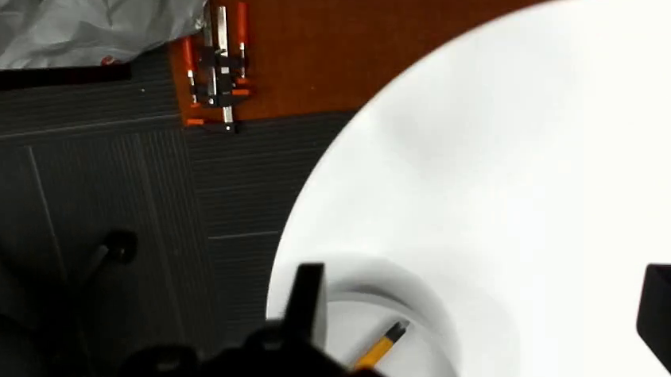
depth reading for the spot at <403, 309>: 44.5 cm
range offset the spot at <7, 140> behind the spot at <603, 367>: 86.0 cm
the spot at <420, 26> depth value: 116.6 cm
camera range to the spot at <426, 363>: 48.2 cm
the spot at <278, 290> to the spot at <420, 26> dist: 81.9 cm
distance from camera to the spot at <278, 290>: 48.9 cm
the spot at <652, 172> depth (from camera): 44.8 cm
